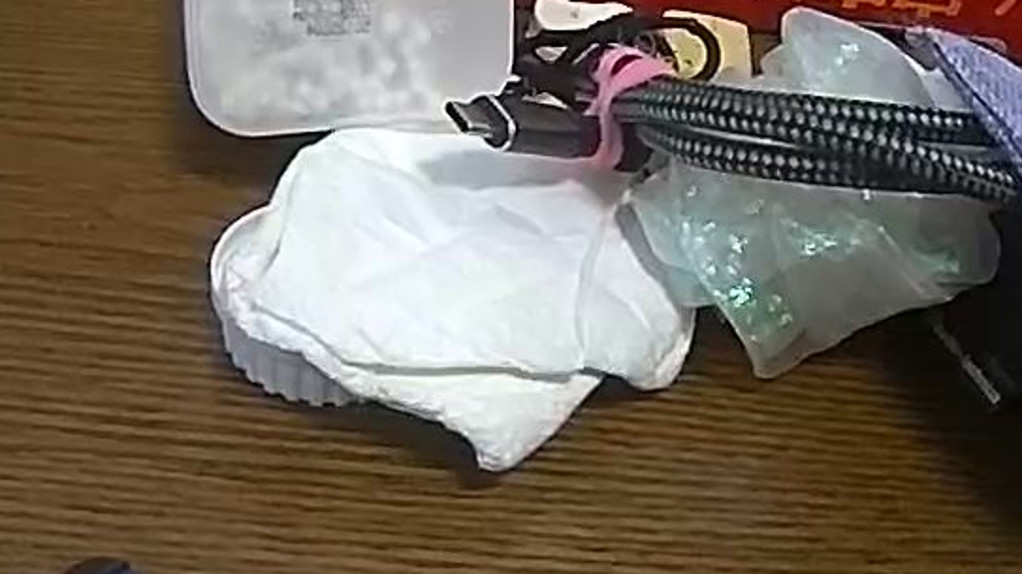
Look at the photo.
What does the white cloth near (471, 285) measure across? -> 7.7 centimeters
